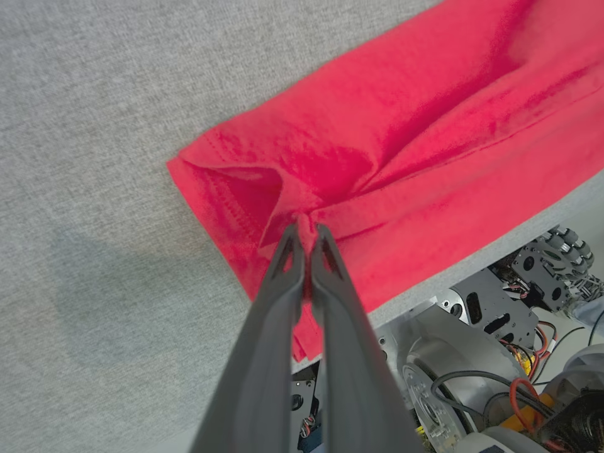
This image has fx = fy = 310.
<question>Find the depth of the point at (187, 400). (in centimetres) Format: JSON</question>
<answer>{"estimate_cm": 17.2}</answer>
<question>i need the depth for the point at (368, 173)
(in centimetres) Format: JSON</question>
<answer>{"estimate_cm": 15.3}</answer>
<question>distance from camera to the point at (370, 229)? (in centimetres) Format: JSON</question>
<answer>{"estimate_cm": 16.1}</answer>
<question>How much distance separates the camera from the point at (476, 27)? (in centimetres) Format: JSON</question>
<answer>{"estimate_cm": 15.4}</answer>
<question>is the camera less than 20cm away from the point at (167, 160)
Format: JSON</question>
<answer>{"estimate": true}</answer>
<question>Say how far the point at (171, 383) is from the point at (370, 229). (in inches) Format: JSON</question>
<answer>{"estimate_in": 5.3}</answer>
